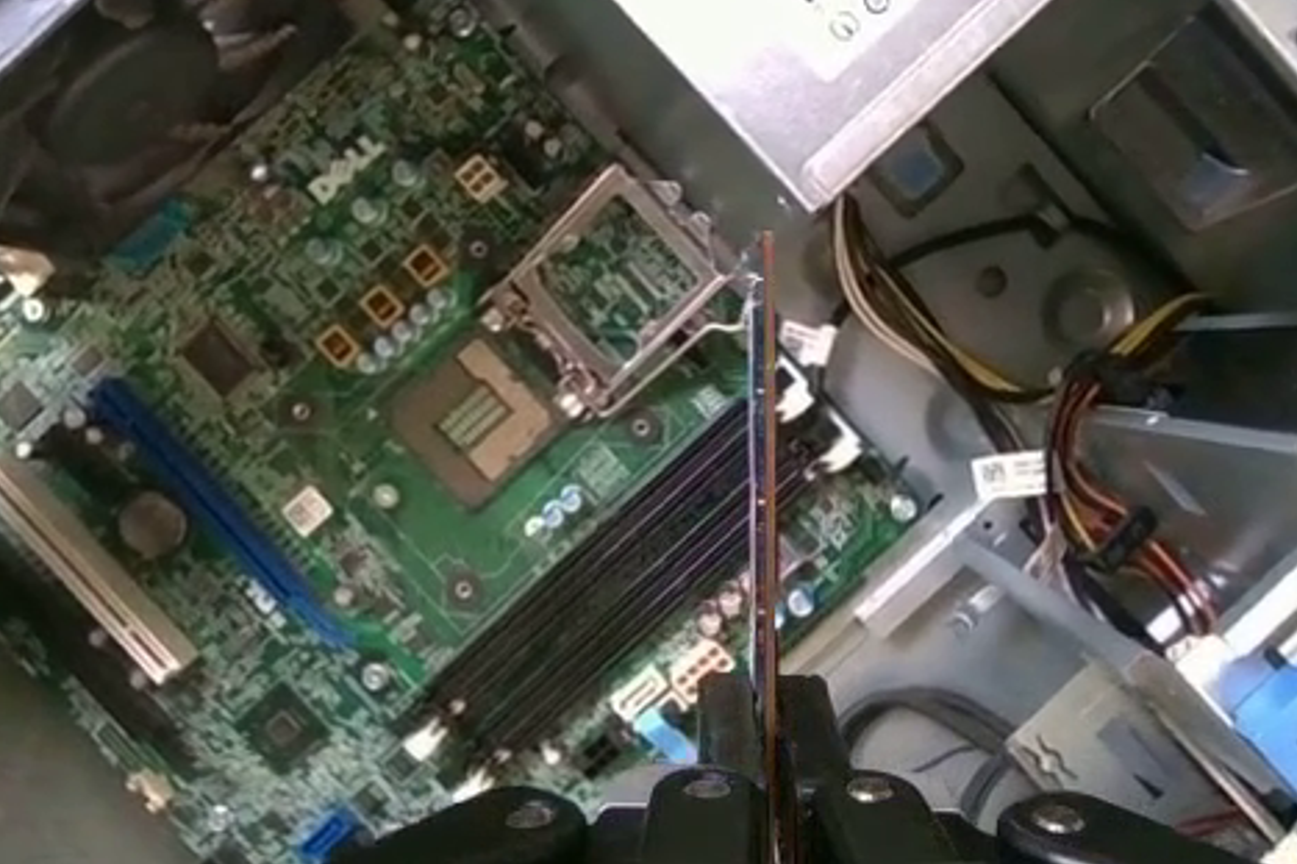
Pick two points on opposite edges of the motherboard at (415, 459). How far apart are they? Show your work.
Real size ≈ 24.8 cm
Opposite edges: (110, 757), (680, 203)
Apparent size = √((680 − 110)² + (757 − 203)²) = 795 px
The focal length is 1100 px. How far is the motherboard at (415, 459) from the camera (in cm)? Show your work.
Distance = focal length × real size ÷ apparent size = 1100 × 24.8 ÷ 795 = 34.3 cm
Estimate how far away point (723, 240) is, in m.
0.322
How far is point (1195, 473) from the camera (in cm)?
26.1
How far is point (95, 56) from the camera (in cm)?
22.0
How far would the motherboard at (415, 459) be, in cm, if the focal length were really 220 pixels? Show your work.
Distance = focal length × real size ÷ apparent size = 220 × 24.8 ÷ 795 = 6.9 cm
